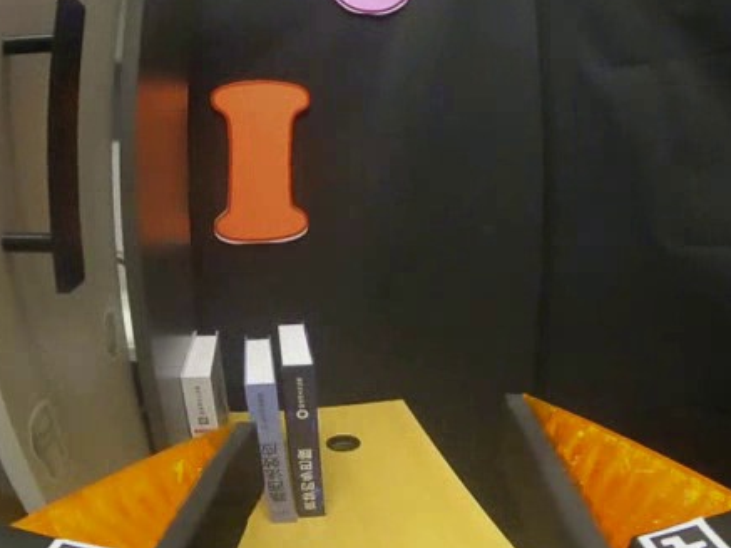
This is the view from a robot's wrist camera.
**How far is the spot at (x=549, y=388) away from the spot at (x=419, y=361) in mm?**
297 mm

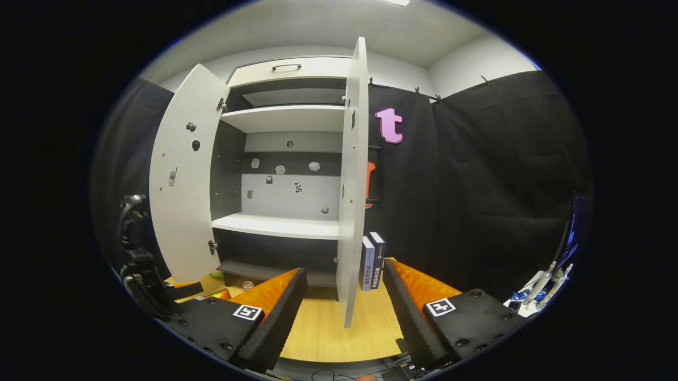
**How far is the spot at (x=368, y=292) away from the spot at (x=270, y=257) in mm?**
473 mm

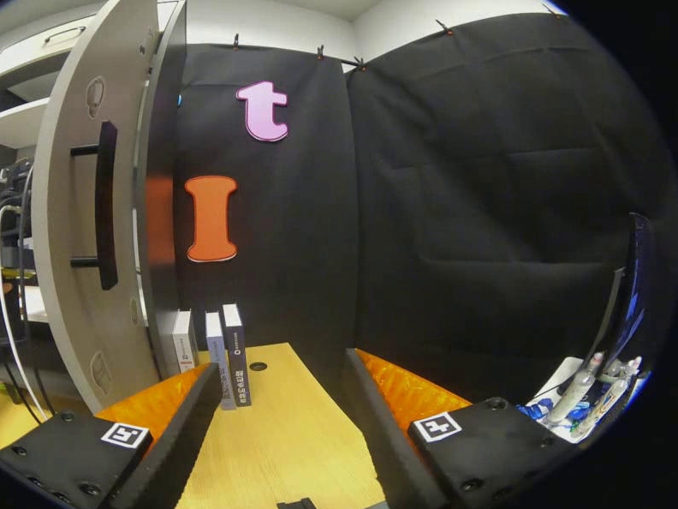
**How far is the spot at (x=258, y=303) away from the spot at (x=120, y=393) in mm?**
724 mm

